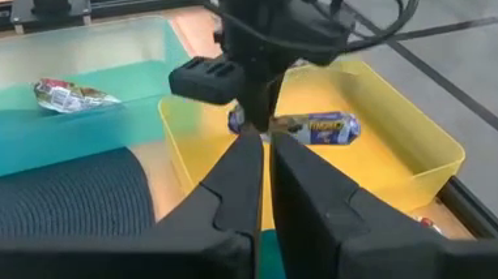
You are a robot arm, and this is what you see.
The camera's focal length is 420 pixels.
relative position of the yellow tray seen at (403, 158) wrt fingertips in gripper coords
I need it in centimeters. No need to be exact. Travel 19 centimetres to the right, 18 centimetres down and 31 centimetres forward.
